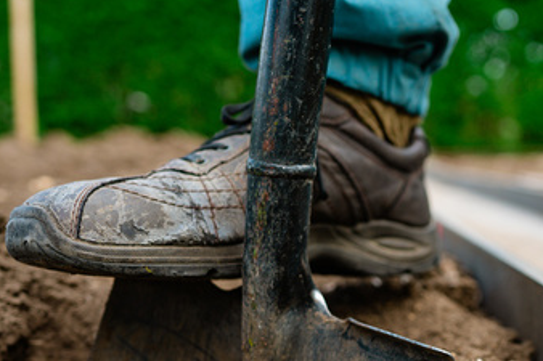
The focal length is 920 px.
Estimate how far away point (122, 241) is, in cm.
54.0
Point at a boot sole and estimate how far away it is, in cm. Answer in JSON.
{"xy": [220, 260], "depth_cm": 57.0}
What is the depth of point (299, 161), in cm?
53.5
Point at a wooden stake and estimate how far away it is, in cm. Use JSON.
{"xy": [23, 63], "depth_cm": 237.6}
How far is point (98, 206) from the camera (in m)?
0.540
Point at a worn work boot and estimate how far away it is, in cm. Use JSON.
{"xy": [216, 210], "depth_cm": 57.1}
